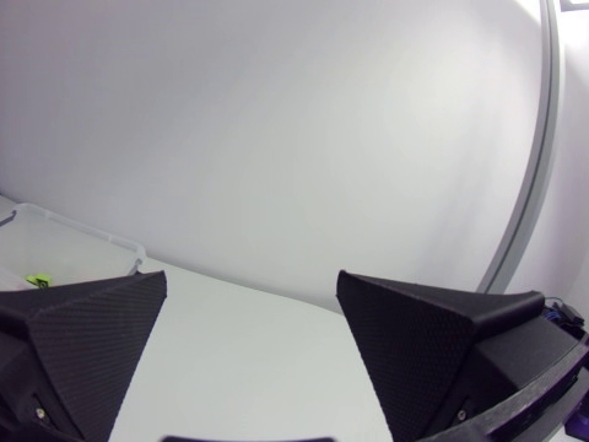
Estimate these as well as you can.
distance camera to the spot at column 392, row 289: 7.3 centimeters
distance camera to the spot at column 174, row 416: 30.8 centimeters
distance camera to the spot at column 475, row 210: 72.9 centimeters
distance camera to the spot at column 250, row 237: 68.7 centimeters
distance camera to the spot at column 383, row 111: 61.4 centimeters
